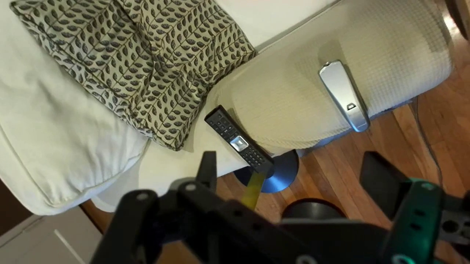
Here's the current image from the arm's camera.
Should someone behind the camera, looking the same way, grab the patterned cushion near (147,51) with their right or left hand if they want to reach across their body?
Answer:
right
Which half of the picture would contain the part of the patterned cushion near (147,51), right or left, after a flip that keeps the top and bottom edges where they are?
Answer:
right
